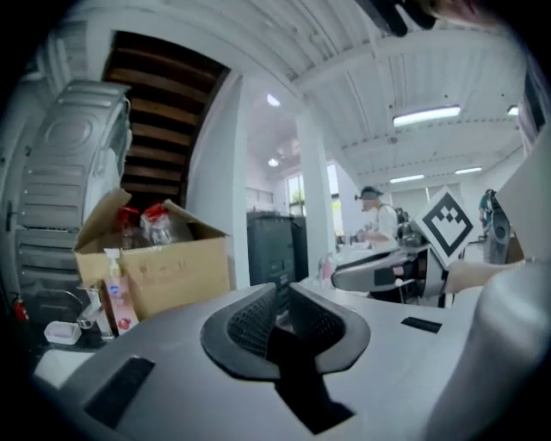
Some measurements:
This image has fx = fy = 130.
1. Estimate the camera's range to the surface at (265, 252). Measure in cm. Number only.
104.4
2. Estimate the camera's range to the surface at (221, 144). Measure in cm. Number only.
96.4
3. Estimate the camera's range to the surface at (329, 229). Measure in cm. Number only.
126.4
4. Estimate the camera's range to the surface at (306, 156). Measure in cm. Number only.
140.5
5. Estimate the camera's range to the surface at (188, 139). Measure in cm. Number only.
127.1
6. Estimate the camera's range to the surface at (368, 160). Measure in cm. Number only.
296.6
